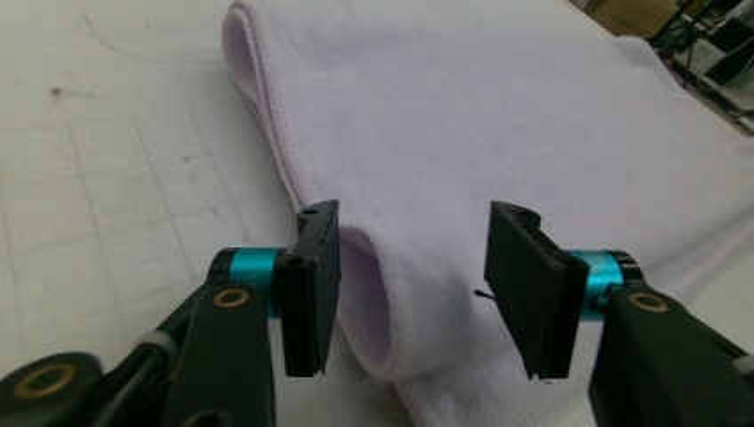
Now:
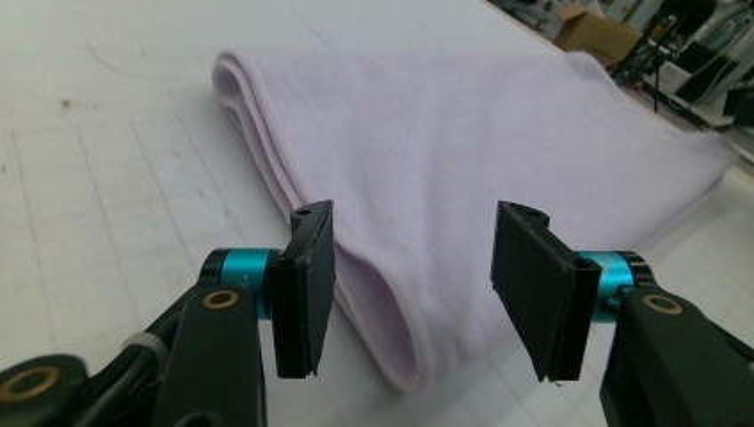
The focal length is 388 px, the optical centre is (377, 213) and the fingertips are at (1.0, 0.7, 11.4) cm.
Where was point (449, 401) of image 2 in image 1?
out of view
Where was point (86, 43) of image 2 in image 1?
[81, 14]
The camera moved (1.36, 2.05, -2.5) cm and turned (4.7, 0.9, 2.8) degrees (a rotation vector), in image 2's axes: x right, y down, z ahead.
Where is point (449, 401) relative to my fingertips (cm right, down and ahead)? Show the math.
In image 1: out of view, so can't triangulate
Depth by eye: about 12.9 cm
Right of the camera = (x - centre x) * depth / focal length = (449 - 377) * 12.9 / 388 = 2.4 cm
Down from the camera = (y - centre y) * depth / focal length = (401 - 213) * 12.9 / 388 = 6.3 cm
Offset = (right, down, depth) - fingertips = (2.4, 6.3, 12.9) - (1.0, 0.7, 11.4) = (1.4, 5.6, 1.5) cm
Between the fingers? no
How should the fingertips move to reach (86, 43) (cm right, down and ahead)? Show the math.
In image 1: (81, 14)
Lens distortion: small
Corrected for the turn = (81, 14) rotated by (-4.7, -0.9, -2.8) degrees = (74, 65)
Parallax in y = 65 - 43 = 22 px
Pixels from centre = 65 - 213 = -148 px
Depth = (focal length * move down - pixels from centre * move ahead) / parallax = (388 * 2.05 - (-148) * (-2.5)) / 22 = (795.4 - 370) / 22 = 425.4 / 22 = 19.3 cm
Right of the camera: about -14.7 cm
Down from the camera: about -8.6 cm
Offset = (right, down, depth) - fingertips = (-14.7, -8.6, 19.3) - (1.0, 0.7, 11.4) = (-15.7, -9.3, 7.9) cm
Between the fingers? no
